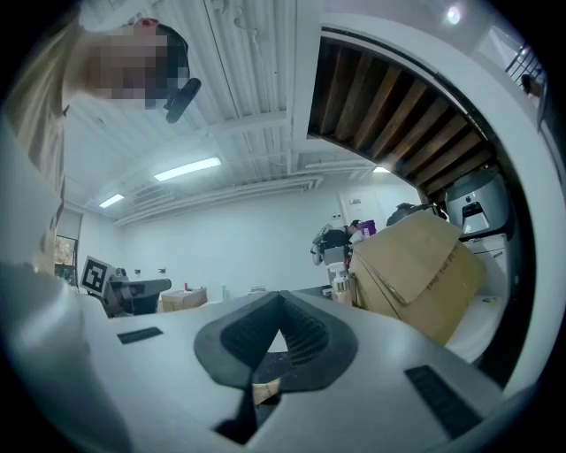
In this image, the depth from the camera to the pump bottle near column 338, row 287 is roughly 0.32 m.
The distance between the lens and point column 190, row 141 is 1.52 m.
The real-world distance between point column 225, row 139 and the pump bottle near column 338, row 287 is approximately 2.35 m.
